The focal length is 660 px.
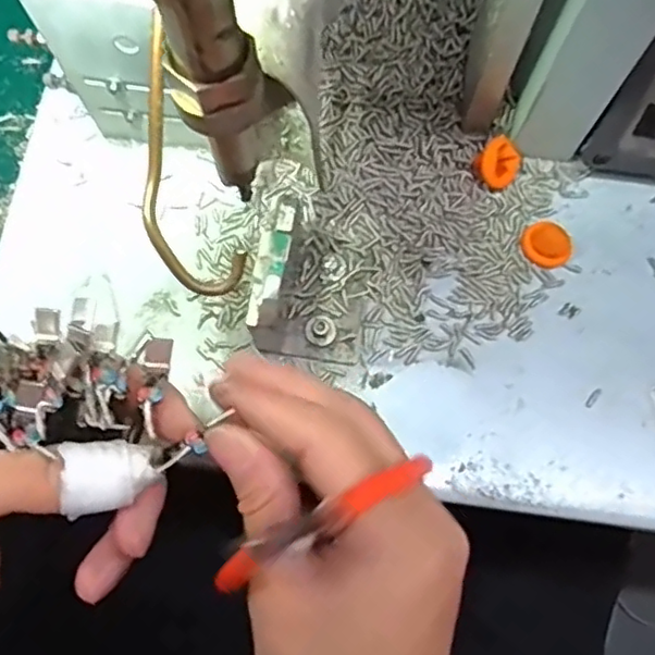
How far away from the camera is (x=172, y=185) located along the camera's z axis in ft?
0.930

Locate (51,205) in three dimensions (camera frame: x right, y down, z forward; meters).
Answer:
(-0.117, -0.052, 0.279)

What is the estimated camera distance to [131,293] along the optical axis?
0.887 ft

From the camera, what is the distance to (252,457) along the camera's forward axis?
189mm

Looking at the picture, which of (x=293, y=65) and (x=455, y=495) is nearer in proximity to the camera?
(x=293, y=65)

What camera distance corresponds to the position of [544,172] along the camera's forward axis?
28.4cm

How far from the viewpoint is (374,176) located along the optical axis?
11.05 inches

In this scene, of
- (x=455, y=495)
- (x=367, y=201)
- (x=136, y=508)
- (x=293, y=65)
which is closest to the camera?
(x=293, y=65)

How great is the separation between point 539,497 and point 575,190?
131 millimetres

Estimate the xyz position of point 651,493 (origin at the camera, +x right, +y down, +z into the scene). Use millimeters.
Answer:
(122, 63, 247)

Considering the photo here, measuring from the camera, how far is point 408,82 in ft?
0.965

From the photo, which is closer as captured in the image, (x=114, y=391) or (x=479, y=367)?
(x=114, y=391)

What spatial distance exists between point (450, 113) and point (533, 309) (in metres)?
0.094

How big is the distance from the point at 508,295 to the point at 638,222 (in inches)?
2.62

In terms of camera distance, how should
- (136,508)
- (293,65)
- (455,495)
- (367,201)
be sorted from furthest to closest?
(367,201), (455,495), (136,508), (293,65)

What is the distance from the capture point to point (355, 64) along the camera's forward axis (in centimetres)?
29.6

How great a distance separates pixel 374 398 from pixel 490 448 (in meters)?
0.048

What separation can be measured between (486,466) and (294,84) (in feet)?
0.514

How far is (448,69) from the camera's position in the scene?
0.963 ft

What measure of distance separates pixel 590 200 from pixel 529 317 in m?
0.060

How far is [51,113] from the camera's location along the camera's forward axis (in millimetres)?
294

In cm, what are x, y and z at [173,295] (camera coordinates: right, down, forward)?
(-6.3, -1.3, 27.0)

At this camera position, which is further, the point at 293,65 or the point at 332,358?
the point at 332,358
